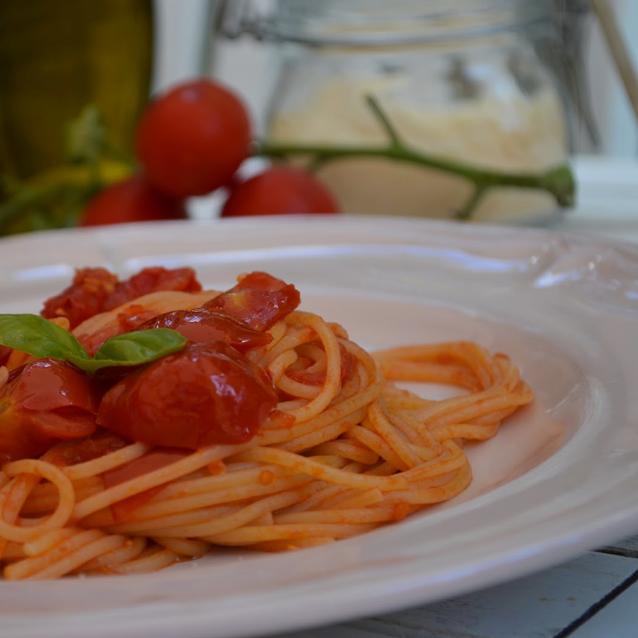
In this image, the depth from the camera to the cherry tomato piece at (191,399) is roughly 30.6 cm.
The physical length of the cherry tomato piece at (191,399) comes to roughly 3.2 cm.
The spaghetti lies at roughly 31.4 cm from the camera.
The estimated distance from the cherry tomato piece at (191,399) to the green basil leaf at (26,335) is 3.5 cm.
